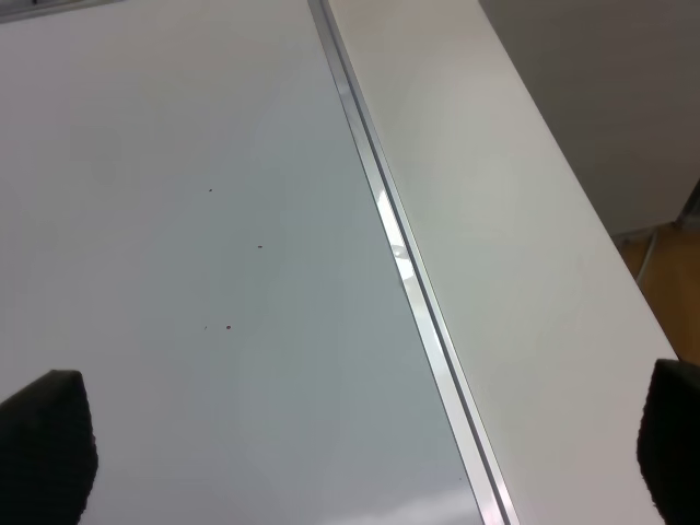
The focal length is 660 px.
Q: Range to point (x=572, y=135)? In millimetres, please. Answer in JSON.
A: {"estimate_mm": 999}
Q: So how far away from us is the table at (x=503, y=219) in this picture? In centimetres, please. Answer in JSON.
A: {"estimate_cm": 46.6}
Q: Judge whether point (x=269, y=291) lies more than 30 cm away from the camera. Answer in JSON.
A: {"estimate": true}
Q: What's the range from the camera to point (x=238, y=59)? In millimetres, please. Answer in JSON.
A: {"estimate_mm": 578}
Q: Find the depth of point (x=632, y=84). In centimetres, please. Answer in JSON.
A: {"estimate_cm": 92.8}
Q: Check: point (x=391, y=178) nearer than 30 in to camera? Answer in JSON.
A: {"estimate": true}
